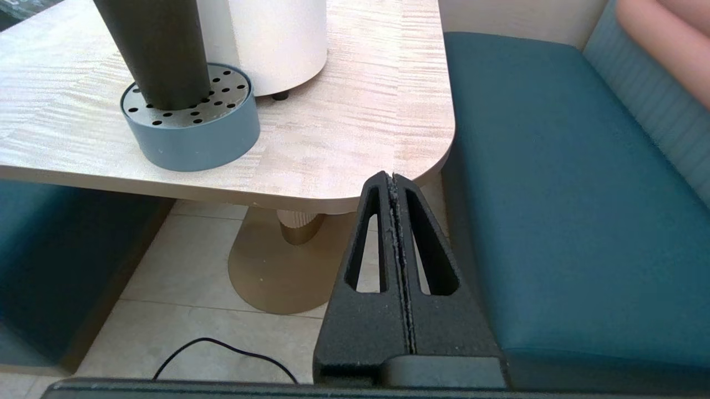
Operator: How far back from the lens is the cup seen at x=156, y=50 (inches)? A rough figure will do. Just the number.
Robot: 11
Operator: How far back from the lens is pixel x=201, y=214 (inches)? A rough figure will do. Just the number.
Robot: 49
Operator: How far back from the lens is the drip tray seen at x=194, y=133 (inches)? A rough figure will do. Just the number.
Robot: 12
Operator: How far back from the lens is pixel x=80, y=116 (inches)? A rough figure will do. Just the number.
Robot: 16
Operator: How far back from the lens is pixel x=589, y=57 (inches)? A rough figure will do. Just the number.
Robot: 51
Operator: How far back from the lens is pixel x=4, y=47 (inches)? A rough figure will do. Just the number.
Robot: 20
